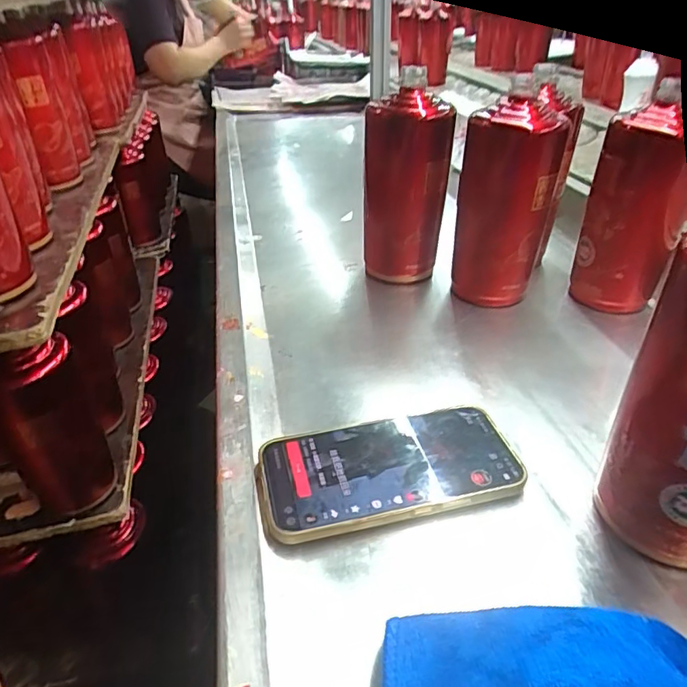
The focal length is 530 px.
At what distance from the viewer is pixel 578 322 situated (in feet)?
1.604

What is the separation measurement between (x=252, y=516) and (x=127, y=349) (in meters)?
0.491

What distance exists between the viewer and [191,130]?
4.214 feet

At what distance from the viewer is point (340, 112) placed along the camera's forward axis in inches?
42.13

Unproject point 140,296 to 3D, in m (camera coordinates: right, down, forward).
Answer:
(-0.319, -0.073, 0.841)

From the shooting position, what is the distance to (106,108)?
740 mm

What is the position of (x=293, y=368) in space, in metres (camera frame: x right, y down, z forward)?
(-0.041, 0.021, 0.436)

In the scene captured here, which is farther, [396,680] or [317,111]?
[317,111]

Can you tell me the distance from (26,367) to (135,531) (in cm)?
22.5

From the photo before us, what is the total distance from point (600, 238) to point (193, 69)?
0.970m

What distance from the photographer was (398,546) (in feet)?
1.000

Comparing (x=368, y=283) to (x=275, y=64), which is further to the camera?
(x=275, y=64)

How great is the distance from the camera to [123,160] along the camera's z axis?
0.868 metres

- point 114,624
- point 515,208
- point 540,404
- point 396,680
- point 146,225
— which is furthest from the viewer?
point 146,225

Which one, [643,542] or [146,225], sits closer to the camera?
[643,542]

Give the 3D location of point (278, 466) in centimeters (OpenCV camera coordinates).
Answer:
(-4.1, 7.7, 33.7)

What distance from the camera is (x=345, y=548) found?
0.299 metres

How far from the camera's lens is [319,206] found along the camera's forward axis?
136.4cm

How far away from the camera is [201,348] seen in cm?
109.4

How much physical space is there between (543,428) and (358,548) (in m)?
0.162

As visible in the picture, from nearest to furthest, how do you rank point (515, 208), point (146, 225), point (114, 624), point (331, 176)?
point (515, 208) < point (114, 624) < point (146, 225) < point (331, 176)

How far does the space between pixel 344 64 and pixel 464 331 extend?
79.0 cm

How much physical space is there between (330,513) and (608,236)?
342mm
